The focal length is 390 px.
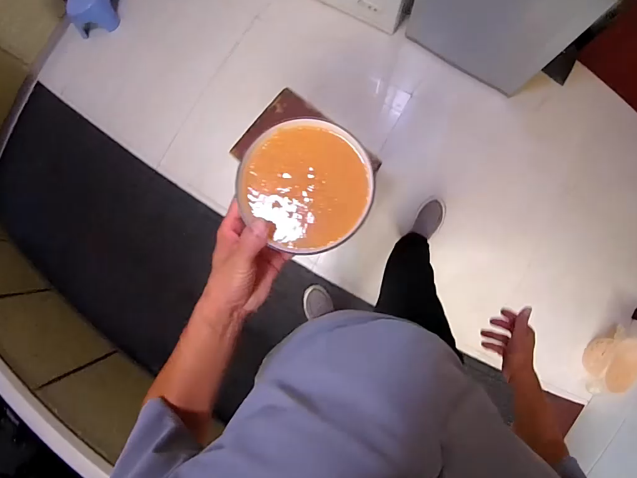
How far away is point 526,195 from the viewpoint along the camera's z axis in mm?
1410

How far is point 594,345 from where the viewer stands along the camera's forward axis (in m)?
1.39

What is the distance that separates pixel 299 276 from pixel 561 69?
4.943ft

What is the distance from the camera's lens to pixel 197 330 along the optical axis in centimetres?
40.6

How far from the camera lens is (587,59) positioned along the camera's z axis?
1346 millimetres

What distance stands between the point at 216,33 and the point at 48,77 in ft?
3.50

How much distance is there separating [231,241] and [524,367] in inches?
20.29

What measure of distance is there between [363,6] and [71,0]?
1.51m

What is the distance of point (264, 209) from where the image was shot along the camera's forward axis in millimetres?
405

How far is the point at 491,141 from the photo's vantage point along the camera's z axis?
1454 mm

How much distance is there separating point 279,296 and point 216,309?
1.16 metres

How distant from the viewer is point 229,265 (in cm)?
39.9

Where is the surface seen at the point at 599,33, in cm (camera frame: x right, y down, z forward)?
(121.3, -85.0, 114.1)

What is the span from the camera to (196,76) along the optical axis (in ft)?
5.38

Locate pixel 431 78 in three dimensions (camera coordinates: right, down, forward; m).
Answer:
(0.477, -0.671, 1.472)

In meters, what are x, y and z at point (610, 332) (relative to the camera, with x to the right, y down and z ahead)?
(1.307, 0.482, 1.341)

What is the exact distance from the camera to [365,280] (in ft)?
4.81
